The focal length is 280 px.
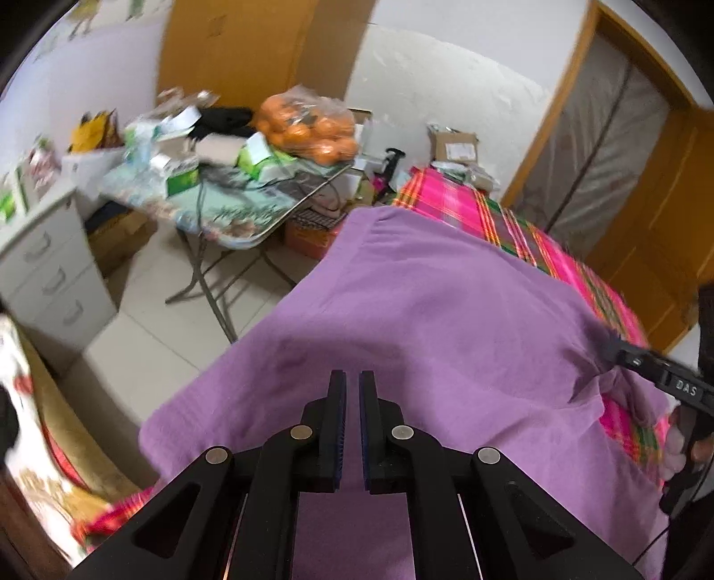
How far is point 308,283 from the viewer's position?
0.202 meters

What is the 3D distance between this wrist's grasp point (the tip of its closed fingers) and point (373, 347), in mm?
47

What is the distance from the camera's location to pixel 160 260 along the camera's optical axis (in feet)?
3.409

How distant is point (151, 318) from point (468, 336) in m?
1.088

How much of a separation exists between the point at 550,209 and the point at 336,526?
1.883 metres

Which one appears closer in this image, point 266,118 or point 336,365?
point 336,365

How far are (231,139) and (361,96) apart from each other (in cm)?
91.2

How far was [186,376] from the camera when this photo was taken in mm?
772

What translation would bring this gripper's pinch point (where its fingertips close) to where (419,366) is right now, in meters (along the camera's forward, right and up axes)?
(0.047, 0.043, -0.004)

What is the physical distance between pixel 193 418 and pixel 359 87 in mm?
1512

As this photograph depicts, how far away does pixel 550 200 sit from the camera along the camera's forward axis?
1302 mm

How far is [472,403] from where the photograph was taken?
0.169 m

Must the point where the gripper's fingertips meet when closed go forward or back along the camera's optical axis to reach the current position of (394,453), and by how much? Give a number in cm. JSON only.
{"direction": "back", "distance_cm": 5.8}

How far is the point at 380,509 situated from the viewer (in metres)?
0.113

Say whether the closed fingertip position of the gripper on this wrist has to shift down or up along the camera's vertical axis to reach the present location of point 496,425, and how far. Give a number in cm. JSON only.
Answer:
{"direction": "down", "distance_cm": 4.8}

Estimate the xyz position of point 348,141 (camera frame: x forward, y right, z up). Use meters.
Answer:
(0.697, -0.020, 0.479)

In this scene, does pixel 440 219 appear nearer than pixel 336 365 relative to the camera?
No

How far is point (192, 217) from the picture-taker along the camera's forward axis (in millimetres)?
419

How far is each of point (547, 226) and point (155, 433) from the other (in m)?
1.965

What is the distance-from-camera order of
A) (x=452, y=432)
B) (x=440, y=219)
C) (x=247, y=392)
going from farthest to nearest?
1. (x=440, y=219)
2. (x=452, y=432)
3. (x=247, y=392)

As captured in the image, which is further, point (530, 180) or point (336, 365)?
point (530, 180)

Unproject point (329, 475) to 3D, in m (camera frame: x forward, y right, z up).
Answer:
(0.063, -0.007, -0.044)

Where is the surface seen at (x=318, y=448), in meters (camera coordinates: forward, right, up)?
(0.074, -0.011, -0.042)

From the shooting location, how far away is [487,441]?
152mm

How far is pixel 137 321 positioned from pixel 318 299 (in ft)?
3.394

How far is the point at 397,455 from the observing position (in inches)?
2.83

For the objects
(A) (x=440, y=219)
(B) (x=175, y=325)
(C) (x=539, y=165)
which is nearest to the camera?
(A) (x=440, y=219)
